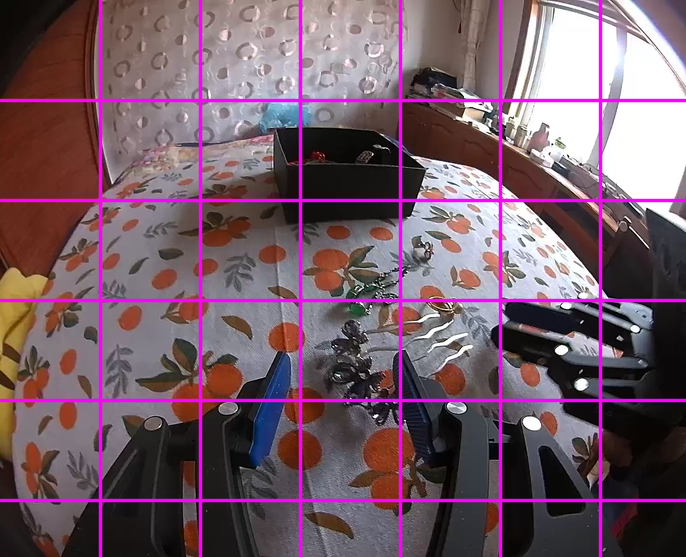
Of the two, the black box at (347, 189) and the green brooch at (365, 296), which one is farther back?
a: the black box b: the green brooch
a: the black box
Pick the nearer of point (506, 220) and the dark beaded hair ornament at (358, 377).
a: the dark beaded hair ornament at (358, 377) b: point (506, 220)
a: the dark beaded hair ornament at (358, 377)
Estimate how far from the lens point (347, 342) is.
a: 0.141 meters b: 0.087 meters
a: 0.141 meters
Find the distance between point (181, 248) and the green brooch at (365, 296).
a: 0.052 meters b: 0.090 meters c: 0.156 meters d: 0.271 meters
c: 0.156 meters
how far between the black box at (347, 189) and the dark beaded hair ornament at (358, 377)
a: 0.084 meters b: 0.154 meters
b: 0.154 meters
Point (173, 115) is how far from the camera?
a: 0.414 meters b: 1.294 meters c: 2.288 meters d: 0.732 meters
b: 1.294 meters
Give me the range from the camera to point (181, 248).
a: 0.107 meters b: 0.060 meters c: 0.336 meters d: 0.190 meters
d: 0.190 meters
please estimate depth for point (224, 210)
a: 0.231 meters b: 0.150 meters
a: 0.231 meters
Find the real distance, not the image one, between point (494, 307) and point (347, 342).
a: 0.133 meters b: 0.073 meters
a: 0.133 meters
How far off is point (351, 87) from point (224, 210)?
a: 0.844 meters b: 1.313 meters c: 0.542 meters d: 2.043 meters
d: 2.043 meters
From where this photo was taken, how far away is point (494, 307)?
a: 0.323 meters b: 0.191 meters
b: 0.191 meters
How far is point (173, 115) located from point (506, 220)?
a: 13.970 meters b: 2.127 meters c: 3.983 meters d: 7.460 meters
b: 2.127 meters
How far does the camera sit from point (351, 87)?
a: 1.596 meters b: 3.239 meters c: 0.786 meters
a: 1.596 meters
